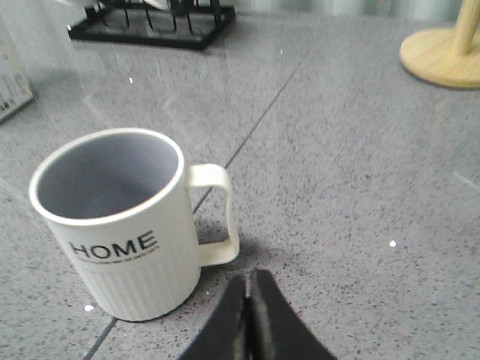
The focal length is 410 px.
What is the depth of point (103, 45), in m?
0.60
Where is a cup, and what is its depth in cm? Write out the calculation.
Location: (109, 193)
Edge pixels: (93, 134), (194, 287)
Size in the image = √((194 - 93)² + (287 - 134)²) = 183 px
Actual size ≈ 11.6 cm
Depth = focal length × actual size / size in the image = 410 × 11.6 / 183 = 26.0 cm
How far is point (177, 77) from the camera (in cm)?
51.6
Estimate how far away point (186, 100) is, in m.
0.47
